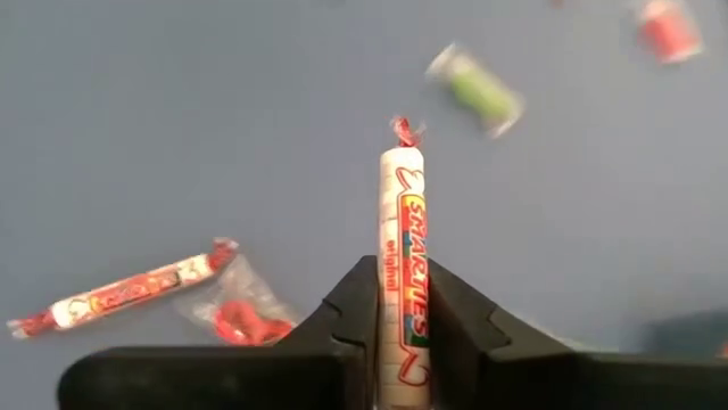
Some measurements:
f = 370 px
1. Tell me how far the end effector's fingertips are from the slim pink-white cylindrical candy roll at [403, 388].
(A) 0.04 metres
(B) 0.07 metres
(A)
